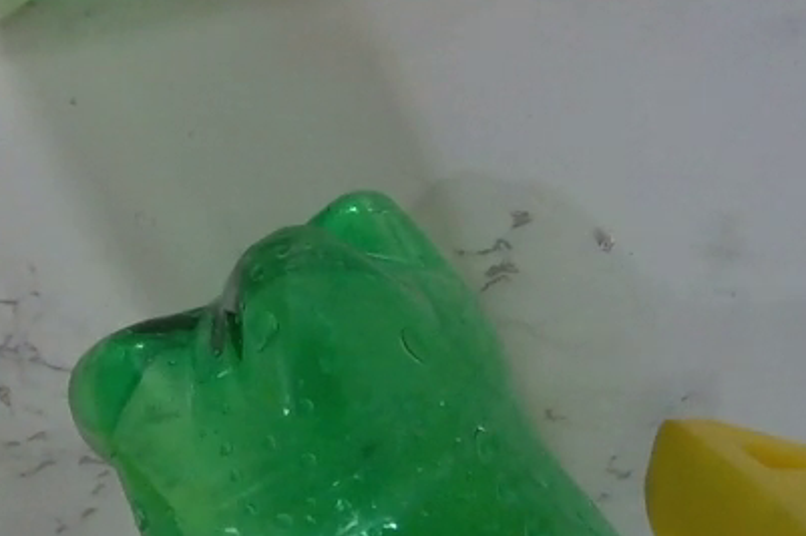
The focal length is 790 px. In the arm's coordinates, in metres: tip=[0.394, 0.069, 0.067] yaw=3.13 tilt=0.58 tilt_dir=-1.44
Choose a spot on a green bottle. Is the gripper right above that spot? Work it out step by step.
Green bottle: at (344, 468)
Going straight down, the gripper lands at: (308, 458)
Offset right in the image ≈ 0.005 m
Offset up in the image ≈ -0.001 m
Image right, in the arm's axes = (cos(yaw), sin(yaw)) = (cos(3.13), sin(3.13)) = (-1.000, 0.012)
Image up, in the arm's axes = (-sin(yaw), cos(yaw)) = (-0.012, -1.000)
Move = offset right × image right + offset up × image up = 0.005 × (-1.000, 0.012) + (-0.001) × (-0.012, -1.000) = (-0.005, 0.001) m
Goal = tip + move = (0.394, 0.069) + (-0.005, 0.001) = (0.389, 0.070) m
Length of the move = √((-0.005)² + 0.001²) = 0.005 m
Lined up (within 0.02 m)? 0.005 < 0.02, so yes
